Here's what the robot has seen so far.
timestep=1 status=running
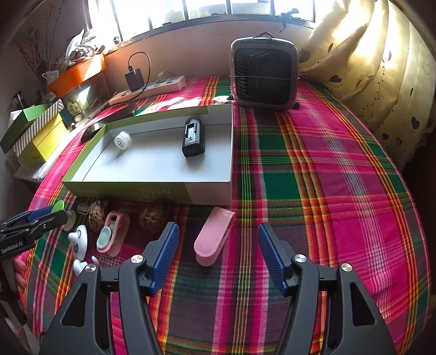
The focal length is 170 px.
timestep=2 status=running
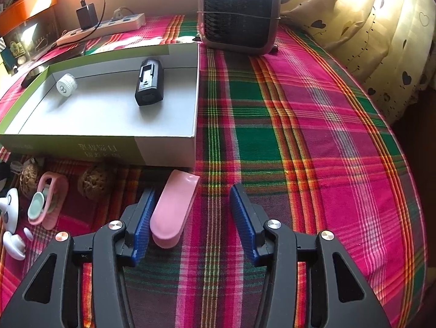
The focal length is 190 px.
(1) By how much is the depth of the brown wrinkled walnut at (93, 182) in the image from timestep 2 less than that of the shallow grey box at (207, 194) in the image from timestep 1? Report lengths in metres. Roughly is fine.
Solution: 0.04m
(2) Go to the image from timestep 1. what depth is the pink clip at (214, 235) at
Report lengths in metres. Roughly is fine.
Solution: around 0.12m
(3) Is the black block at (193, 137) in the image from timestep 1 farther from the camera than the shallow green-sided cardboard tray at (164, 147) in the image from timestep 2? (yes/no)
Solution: yes
